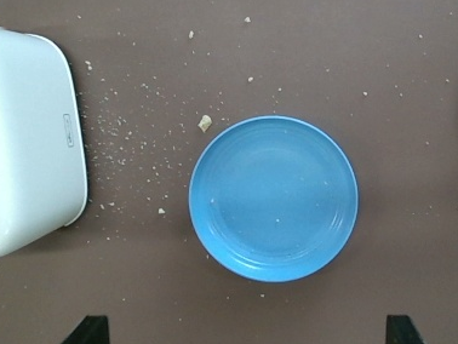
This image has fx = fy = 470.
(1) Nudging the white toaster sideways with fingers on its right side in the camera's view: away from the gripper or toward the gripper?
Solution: Away from the gripper
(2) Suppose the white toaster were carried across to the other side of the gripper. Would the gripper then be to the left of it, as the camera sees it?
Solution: Yes
